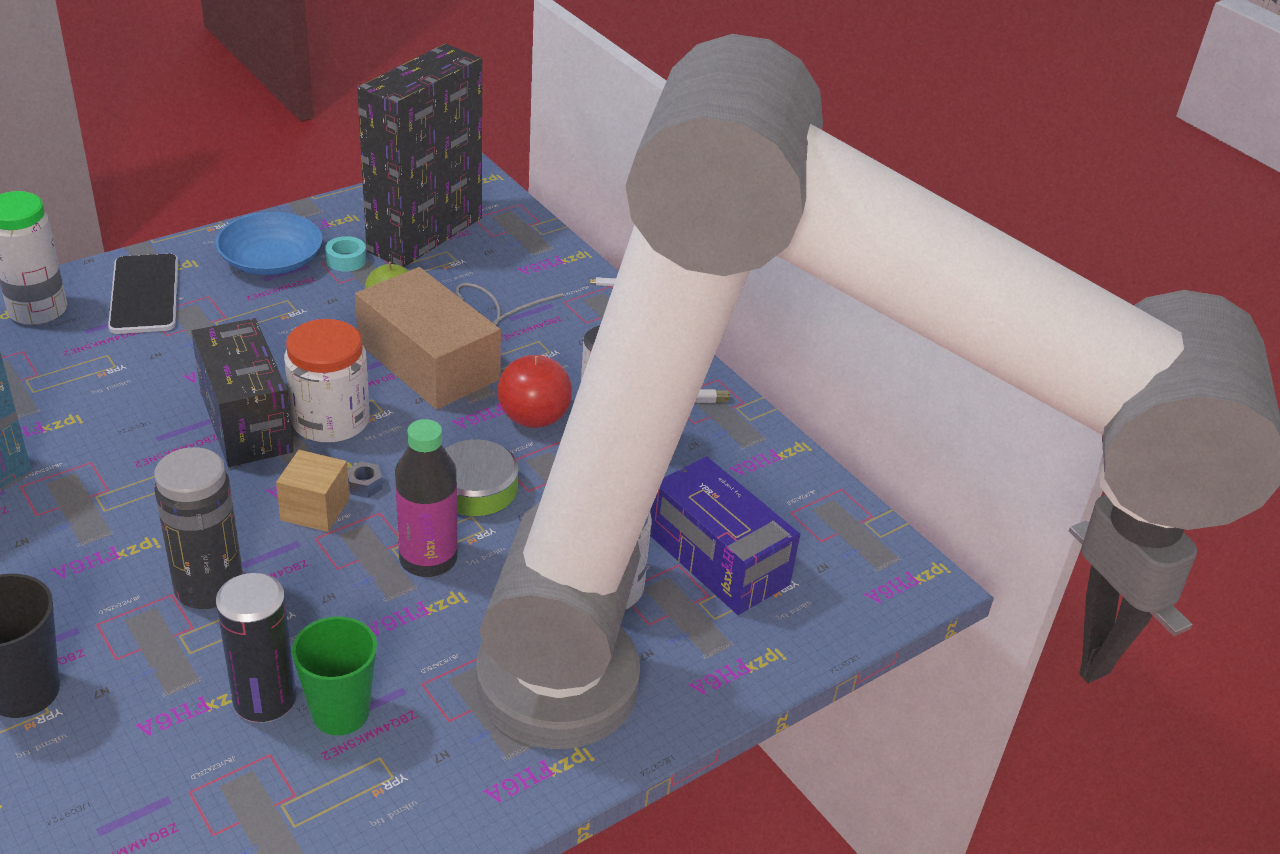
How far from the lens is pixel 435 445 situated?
128.7 cm

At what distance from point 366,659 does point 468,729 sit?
10.6 centimetres

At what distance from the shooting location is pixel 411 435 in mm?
1283

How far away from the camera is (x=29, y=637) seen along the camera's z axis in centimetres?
115.3

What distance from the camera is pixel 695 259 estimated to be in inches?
35.59

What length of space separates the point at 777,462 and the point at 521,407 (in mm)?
276

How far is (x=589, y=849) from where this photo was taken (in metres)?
1.924

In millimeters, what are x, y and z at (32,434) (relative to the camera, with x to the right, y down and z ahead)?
(-620, 8, 1482)

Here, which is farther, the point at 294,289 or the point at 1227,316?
the point at 294,289

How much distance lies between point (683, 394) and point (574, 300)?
74.2 cm

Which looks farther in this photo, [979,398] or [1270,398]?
[979,398]

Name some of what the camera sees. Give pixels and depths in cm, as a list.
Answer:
- can [257,646]: 116.3 cm
- jar [327,380]: 144.6 cm

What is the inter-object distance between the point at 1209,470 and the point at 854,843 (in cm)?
116.8

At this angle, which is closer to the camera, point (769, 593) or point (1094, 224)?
point (769, 593)

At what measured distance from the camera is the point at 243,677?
3.893 feet

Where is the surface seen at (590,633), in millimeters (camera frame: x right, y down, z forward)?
(-39, 162, 1141)

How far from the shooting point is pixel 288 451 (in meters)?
1.486

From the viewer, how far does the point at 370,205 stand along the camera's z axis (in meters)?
1.729
